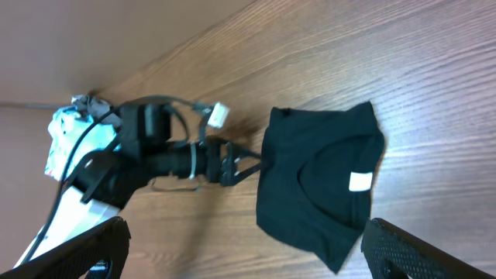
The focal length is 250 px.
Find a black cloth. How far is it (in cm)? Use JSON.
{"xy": [322, 144], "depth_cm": 45.4}
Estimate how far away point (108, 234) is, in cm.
8.1
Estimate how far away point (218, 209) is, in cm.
57.0
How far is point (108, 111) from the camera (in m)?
0.738
